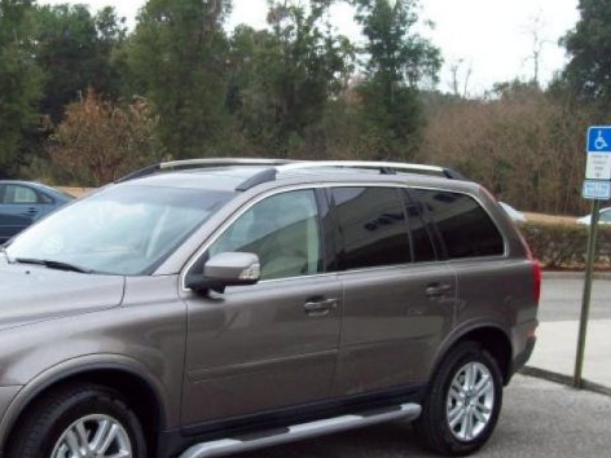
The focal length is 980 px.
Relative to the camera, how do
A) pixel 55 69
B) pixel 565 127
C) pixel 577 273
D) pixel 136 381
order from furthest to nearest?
pixel 55 69 → pixel 565 127 → pixel 577 273 → pixel 136 381

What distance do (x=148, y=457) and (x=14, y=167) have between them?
2116 inches

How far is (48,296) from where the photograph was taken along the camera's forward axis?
474cm

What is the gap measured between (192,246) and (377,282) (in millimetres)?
1308

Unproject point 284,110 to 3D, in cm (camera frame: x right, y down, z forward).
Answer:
(-104, -568, 4738)

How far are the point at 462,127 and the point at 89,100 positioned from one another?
59.7 ft

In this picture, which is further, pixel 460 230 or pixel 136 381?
pixel 460 230

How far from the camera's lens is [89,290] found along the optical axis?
191 inches

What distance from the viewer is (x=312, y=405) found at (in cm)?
564

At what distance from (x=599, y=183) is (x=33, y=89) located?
1625 inches

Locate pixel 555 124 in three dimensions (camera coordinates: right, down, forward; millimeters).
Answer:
(10524, -4368, 42291)

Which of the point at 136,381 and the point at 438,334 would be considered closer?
the point at 136,381

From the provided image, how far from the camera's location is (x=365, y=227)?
20.2ft

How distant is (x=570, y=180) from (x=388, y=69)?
10.8m

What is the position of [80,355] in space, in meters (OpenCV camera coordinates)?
(-1.06, 0.60, 4.56)

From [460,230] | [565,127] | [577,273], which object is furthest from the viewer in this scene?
[565,127]

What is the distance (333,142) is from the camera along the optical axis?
4771 cm

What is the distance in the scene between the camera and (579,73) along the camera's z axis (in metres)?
61.6

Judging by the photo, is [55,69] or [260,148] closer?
[260,148]

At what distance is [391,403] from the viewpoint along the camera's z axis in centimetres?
617

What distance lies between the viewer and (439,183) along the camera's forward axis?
6.82m

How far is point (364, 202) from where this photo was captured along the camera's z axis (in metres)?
6.22

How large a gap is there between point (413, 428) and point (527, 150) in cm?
3769
